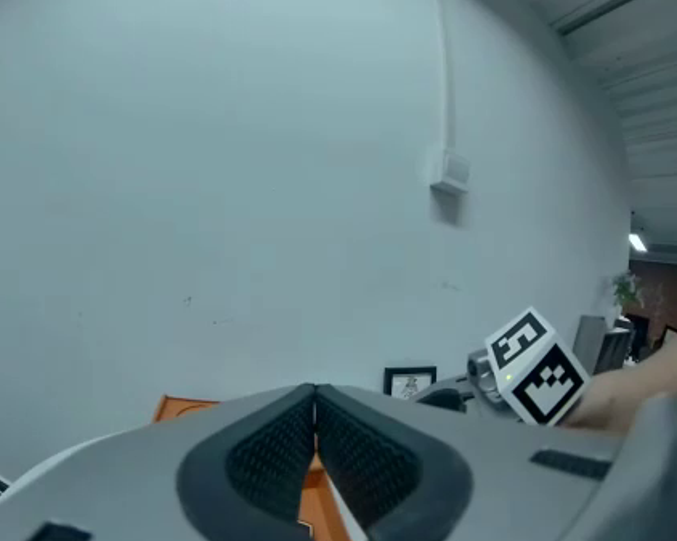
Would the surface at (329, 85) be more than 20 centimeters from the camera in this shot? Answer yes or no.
Yes
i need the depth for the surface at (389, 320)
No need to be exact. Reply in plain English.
The surface at (389, 320) sits about 55 centimeters away.
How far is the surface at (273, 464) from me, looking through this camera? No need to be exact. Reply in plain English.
The surface at (273, 464) sits about 7 centimeters away.
